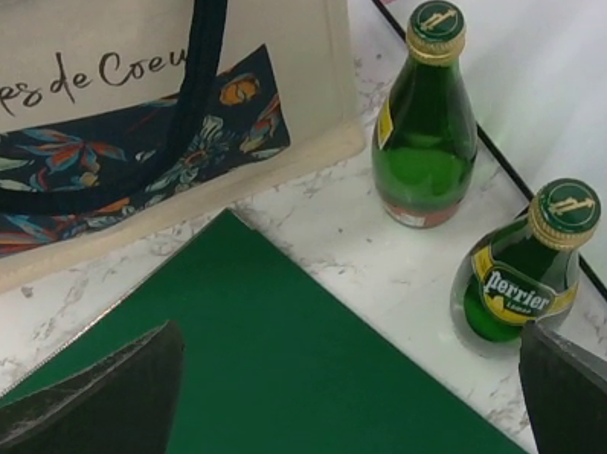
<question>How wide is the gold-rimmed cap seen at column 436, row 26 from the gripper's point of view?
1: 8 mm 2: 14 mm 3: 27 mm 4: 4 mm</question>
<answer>3</answer>
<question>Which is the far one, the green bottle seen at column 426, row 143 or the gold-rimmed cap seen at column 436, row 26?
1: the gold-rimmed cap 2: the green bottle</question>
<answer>2</answer>
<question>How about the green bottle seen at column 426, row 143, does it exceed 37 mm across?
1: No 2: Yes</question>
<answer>2</answer>
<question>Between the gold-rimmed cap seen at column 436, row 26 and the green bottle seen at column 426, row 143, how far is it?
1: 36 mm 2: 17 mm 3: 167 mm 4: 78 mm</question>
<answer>4</answer>
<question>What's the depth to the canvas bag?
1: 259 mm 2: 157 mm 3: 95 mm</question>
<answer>1</answer>
